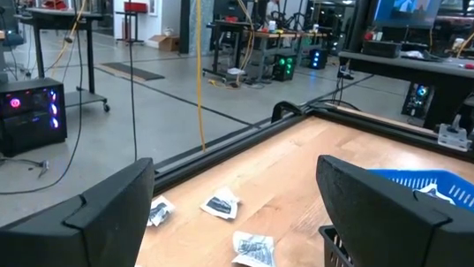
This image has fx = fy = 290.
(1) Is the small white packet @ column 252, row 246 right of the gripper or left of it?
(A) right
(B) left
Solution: A
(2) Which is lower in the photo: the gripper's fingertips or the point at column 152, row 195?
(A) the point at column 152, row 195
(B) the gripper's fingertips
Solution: A
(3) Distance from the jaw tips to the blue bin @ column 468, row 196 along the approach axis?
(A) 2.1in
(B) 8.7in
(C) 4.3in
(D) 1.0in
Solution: B
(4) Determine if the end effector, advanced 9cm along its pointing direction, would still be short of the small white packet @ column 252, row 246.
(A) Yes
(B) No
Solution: A
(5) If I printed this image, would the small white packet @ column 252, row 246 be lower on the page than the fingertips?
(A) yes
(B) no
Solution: A
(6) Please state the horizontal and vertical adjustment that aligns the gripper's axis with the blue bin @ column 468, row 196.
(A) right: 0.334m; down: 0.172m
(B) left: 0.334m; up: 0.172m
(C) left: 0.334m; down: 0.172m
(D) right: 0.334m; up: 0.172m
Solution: A
